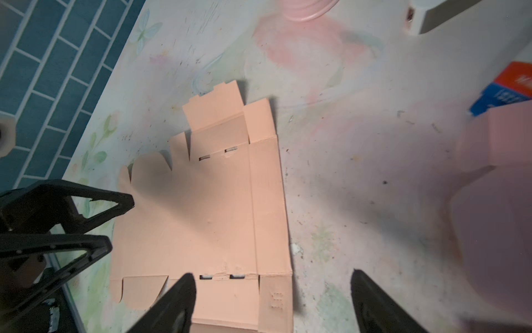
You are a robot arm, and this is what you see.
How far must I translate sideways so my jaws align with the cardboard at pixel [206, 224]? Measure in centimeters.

8.2 cm to the left

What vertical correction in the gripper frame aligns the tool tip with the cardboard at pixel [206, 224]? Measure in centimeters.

8.0 cm down

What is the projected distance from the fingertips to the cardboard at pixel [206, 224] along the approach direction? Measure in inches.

about 5.2 in

